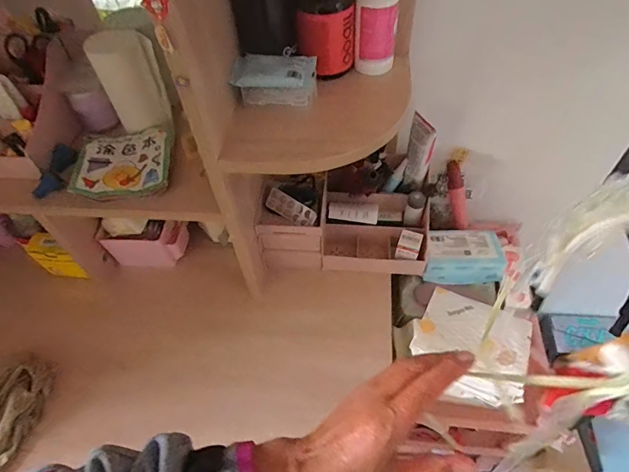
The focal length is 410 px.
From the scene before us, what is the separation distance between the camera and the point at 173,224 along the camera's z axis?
0.736 metres

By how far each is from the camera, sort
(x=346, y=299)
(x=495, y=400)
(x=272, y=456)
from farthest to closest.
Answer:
1. (x=346, y=299)
2. (x=495, y=400)
3. (x=272, y=456)

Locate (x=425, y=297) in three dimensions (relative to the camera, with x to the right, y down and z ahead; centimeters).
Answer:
(19.5, 10.8, 73.0)

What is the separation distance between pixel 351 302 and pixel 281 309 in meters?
0.122

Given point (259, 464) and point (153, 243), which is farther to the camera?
point (153, 243)

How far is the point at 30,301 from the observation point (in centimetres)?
76.4

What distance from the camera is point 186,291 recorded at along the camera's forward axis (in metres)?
0.771

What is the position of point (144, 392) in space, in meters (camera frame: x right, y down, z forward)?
(-0.275, 0.254, 0.671)

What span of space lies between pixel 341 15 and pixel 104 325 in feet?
2.171

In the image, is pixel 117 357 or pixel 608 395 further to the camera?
pixel 117 357

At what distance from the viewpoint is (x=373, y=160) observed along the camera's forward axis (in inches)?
27.32

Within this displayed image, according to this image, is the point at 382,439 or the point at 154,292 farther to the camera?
the point at 154,292

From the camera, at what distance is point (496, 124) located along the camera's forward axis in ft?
2.515

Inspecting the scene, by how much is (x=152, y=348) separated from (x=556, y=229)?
651 mm

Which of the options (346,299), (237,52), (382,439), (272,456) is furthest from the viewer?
(346,299)

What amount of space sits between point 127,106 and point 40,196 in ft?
0.606

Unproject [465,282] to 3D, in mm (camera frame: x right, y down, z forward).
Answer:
(270, 82, 740)

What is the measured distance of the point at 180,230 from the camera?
74.4cm

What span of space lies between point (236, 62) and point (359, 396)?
426 mm

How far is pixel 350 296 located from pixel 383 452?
43.2 centimetres

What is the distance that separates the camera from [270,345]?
0.692 meters

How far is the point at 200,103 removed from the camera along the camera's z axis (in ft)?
1.417

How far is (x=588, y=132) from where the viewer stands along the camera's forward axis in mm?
764
